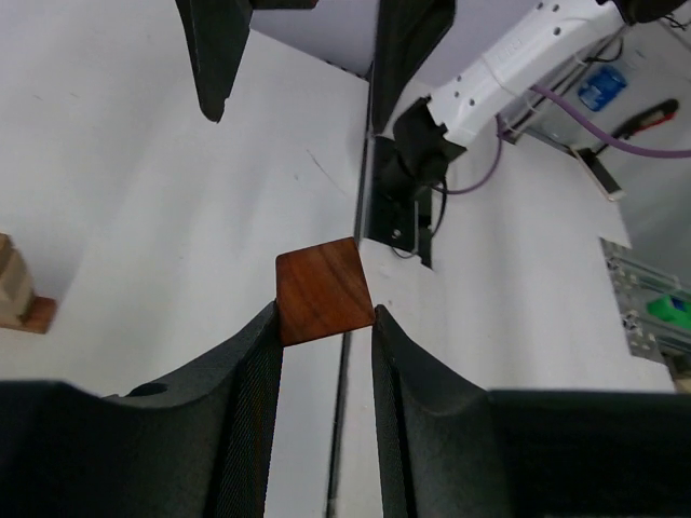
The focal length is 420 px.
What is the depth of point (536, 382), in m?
0.594
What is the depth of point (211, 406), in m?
0.068
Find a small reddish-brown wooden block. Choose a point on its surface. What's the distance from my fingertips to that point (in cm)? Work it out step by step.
Where the fingertips would meet: at (327, 312), depth ≈ 14.9 cm
Small reddish-brown wooden block: at (322, 294), depth ≈ 13.6 cm
Forward = object depth − fingertip depth = 13.6 − 14.9 = -1.3 cm
Right of the fingertips ≈ -0.1 cm
Down from the fingertips ≈ -0.7 cm
Distance = √(forward² + right² + down²) = √((-1.3)² + (-0.1)² + (-0.7)²) = 1.5 cm
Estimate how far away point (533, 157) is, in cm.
87.7
